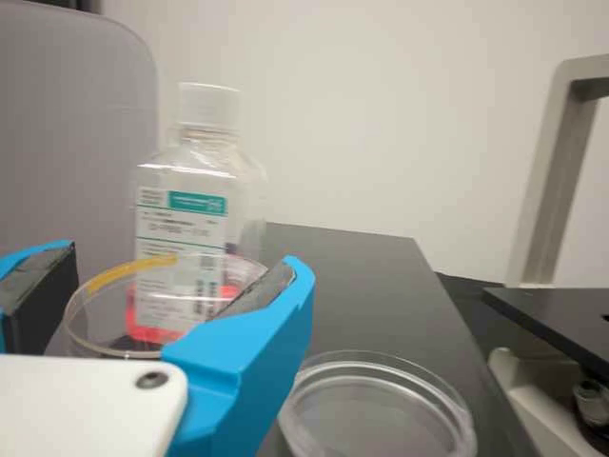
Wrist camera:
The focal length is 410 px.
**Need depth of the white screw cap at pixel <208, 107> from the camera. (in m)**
0.252 m

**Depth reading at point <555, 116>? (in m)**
0.388 m

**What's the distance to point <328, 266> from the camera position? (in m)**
0.473 m

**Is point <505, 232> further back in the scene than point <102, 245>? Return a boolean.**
true

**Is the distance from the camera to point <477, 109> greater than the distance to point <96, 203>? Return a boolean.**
true

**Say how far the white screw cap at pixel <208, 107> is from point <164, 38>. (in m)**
0.903 m

